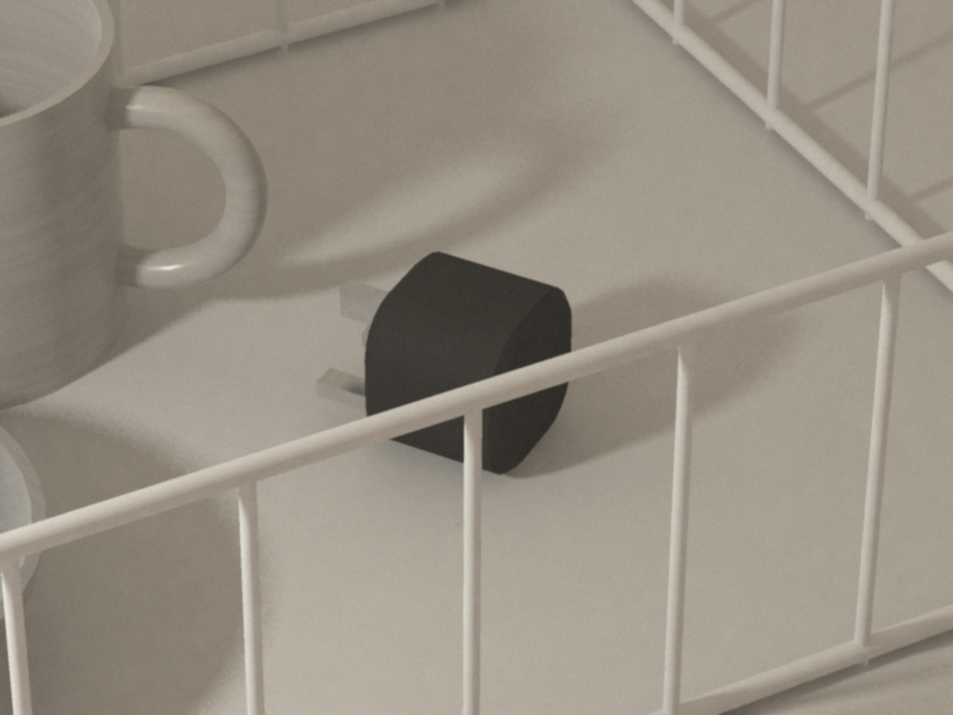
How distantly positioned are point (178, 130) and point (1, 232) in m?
0.048

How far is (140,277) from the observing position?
0.920 metres

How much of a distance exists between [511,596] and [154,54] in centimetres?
24.5

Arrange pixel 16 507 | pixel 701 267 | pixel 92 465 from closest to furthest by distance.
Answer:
1. pixel 16 507
2. pixel 92 465
3. pixel 701 267

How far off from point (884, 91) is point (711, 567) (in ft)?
0.495

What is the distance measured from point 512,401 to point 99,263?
0.355 ft

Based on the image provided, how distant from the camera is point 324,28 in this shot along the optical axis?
1.041m

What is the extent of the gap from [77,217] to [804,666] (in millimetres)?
202

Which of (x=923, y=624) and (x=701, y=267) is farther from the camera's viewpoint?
(x=701, y=267)

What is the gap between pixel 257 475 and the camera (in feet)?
2.360

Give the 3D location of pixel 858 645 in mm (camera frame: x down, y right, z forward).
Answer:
(62, 82, 834)

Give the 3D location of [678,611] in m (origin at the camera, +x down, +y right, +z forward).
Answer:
(0.052, 0.042, 0.798)

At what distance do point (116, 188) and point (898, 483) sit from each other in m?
0.196

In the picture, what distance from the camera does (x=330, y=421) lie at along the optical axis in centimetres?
90.7

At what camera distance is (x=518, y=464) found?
0.890m

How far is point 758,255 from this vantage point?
96.2cm

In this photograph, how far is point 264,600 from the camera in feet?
2.801

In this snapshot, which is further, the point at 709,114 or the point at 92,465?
the point at 709,114

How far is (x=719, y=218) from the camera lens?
0.976 m

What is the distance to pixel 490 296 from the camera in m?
0.879

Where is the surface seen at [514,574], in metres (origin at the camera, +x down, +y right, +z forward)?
(0.048, 0.008, 0.862)

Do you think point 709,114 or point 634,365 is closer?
point 634,365

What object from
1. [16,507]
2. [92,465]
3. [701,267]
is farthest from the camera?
[701,267]
